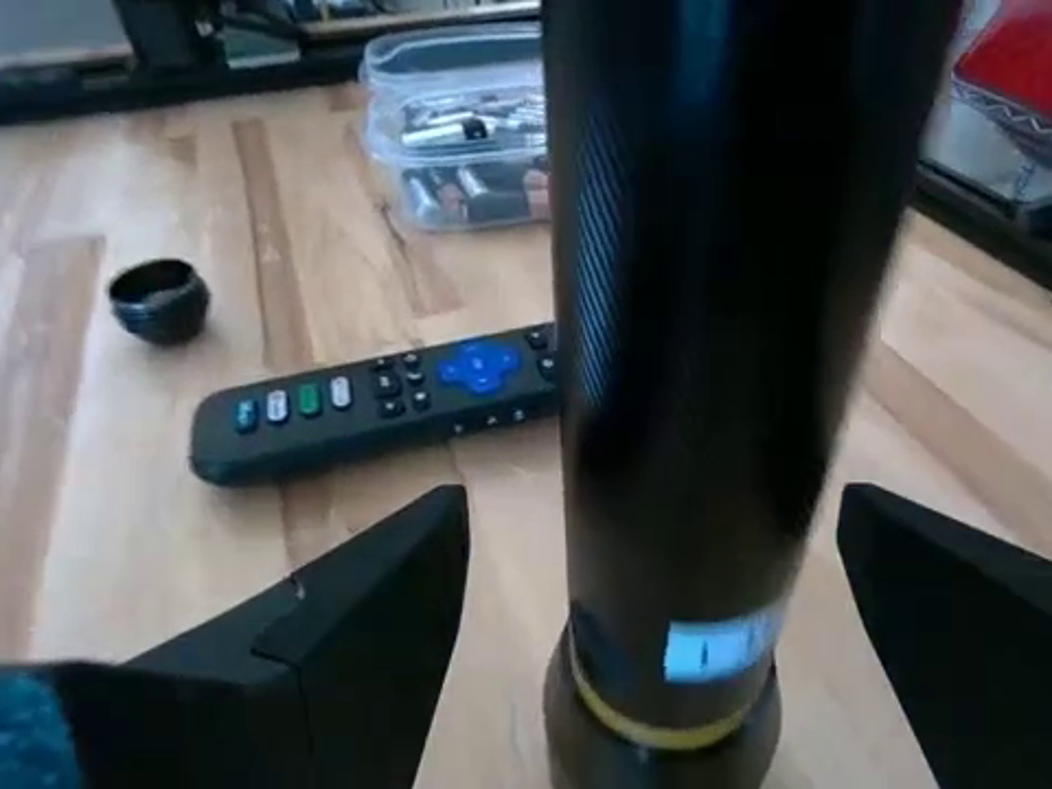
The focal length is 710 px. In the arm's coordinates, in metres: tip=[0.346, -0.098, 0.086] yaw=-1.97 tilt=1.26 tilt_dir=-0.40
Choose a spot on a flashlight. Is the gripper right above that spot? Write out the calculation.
Flashlight: pixel (733, 329)
Spot straight below the gripper: (635, 778)
Offset right in the picture ≈ 0.003 m
Offset up in the picture ≈ -0.014 m (measured in the arm's xy plane; from this camera angle, the point appears above the landing spot)
Picture right, in the arm's axes = (cos(yaw), sin(yaw)) = (cos(-1.97), sin(-1.97)) = (-0.389, -0.921)
Picture up, in the arm's axes = (-sin(yaw), cos(yaw)) = (0.921, -0.389)
Move = offset right × picture right + offset up × picture up = 0.003 × (-0.389, -0.921) + (-0.014) × (0.921, -0.389) = (-0.014, 0.003) m
Target = tip + move = (0.346, -0.098) + (-0.014, 0.003) = (0.332, -0.095) m
Distance to move = √((-0.014)² + 0.003²) = 0.014 m
Lined up (within 0.02 m)? 0.014 < 0.02, so yes
